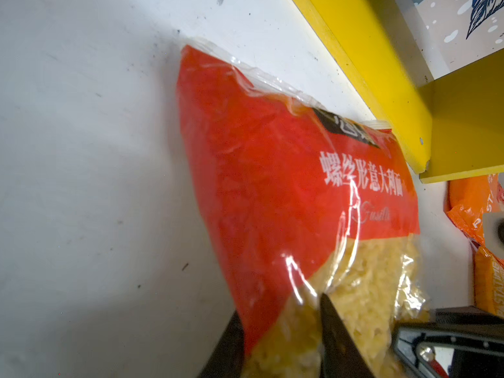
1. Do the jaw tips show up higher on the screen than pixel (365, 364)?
Yes
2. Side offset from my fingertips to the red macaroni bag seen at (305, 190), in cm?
Right by 1.0 cm
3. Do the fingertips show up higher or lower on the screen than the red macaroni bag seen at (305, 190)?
Lower
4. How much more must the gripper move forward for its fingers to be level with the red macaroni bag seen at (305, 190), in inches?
0.8 in
